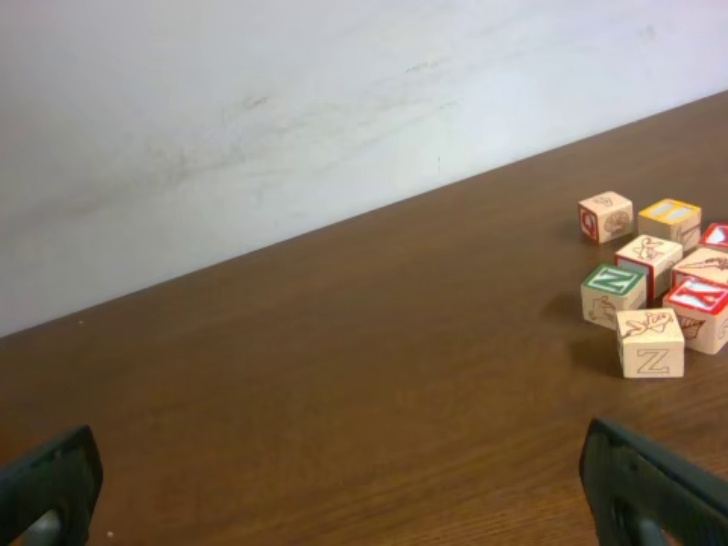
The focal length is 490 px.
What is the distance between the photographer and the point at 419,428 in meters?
0.31

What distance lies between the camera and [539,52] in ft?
1.90

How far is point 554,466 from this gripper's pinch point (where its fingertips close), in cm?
20.7

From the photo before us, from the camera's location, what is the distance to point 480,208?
1.777 feet

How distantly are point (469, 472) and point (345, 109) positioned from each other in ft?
1.45

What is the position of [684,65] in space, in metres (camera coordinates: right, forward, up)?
(0.388, 0.606, 0.251)

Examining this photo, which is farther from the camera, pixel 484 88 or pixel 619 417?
pixel 484 88

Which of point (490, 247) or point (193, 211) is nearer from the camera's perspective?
point (490, 247)

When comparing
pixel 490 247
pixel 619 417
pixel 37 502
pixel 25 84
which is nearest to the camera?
pixel 37 502

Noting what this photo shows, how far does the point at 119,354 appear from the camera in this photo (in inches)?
20.03

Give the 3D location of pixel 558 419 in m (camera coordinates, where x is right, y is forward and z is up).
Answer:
(0.111, 0.284, -0.084)

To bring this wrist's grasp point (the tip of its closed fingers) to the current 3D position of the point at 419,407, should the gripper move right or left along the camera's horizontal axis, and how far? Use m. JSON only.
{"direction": "right", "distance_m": 0.041}

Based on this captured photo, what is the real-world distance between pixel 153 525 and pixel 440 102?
20.30 inches

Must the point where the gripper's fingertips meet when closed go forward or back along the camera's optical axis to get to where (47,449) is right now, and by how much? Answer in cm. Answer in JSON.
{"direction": "back", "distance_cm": 1.9}

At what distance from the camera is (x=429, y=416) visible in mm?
314

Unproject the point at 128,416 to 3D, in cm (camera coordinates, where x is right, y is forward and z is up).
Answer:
(-20.1, 41.0, -12.2)

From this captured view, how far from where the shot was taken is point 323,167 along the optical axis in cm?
61.3

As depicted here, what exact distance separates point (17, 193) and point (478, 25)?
58.5 cm

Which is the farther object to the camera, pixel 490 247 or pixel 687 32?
pixel 687 32

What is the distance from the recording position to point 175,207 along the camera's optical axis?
2.021 feet

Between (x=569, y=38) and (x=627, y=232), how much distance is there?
0.935 feet

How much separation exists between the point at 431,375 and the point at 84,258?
0.52 meters

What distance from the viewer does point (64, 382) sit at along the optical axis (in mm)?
491

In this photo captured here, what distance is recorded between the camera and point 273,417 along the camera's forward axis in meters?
0.35

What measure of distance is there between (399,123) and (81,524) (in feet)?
1.86

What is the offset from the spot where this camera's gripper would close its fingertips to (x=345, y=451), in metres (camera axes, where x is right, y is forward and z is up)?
(-0.008, 0.215, -0.079)

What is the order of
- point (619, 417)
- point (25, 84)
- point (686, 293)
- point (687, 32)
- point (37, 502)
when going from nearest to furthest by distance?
point (37, 502) < point (619, 417) < point (686, 293) < point (25, 84) < point (687, 32)
